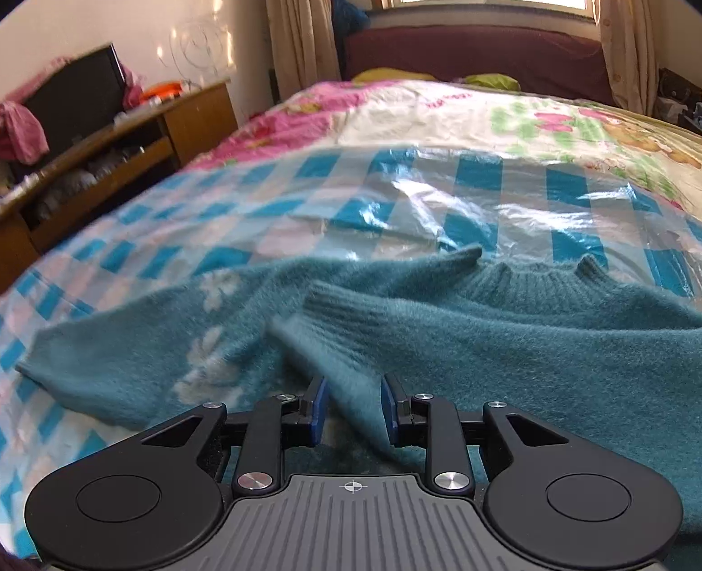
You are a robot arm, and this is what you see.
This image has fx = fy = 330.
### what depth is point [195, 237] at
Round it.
37 cm

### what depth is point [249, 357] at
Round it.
22 cm

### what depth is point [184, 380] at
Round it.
20 cm

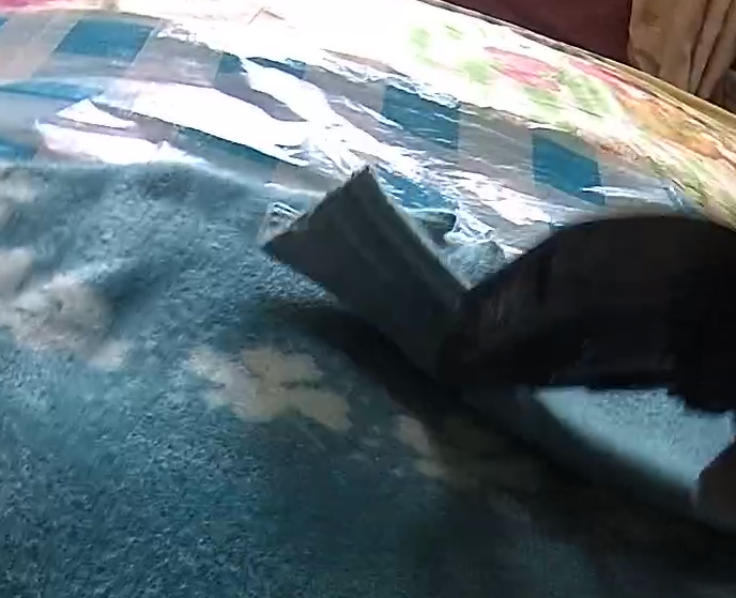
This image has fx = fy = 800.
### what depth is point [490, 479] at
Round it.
26 cm

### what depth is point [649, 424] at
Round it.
29 cm

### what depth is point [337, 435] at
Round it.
25 cm

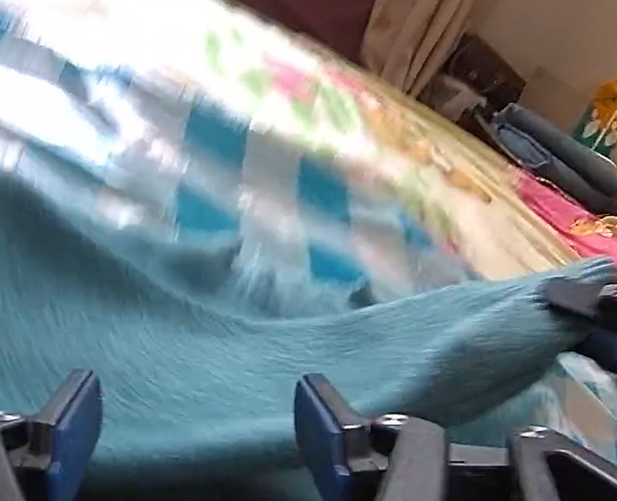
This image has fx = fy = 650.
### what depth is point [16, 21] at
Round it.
47 cm

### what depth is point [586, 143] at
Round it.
195 cm

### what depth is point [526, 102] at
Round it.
234 cm

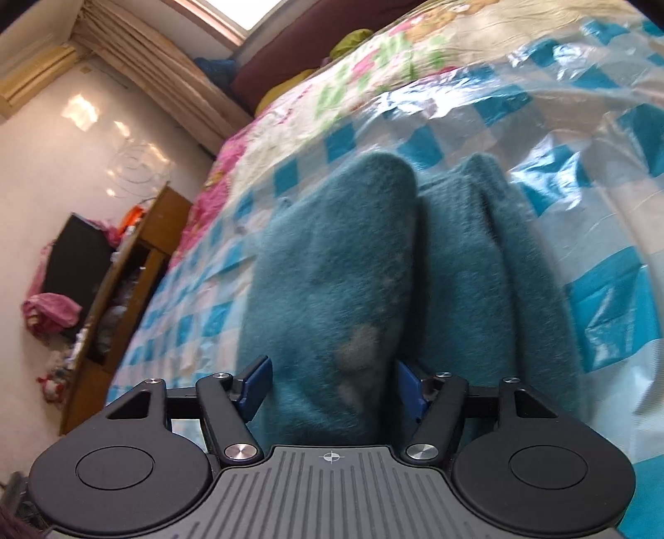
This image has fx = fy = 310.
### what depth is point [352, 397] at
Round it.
12 cm

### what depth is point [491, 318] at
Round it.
12 cm

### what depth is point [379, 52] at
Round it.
58 cm

